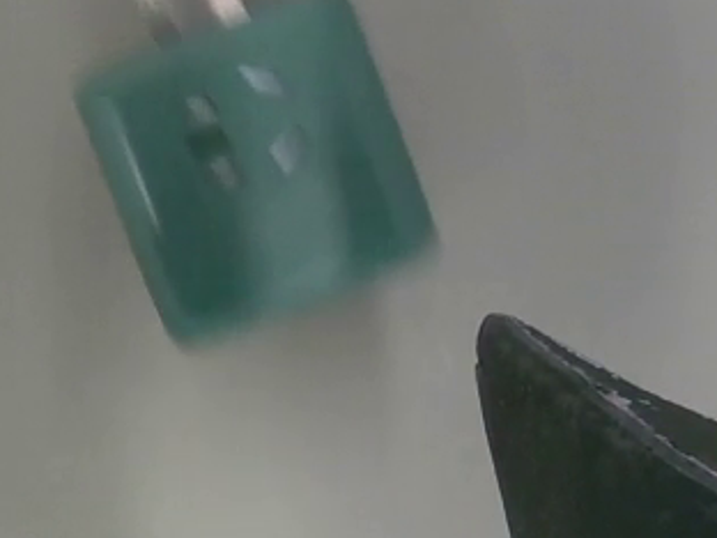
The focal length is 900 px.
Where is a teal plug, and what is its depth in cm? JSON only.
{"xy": [244, 136], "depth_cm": 17.4}
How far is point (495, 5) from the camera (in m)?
0.224
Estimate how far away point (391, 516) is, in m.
0.229
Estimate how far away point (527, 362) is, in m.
0.126
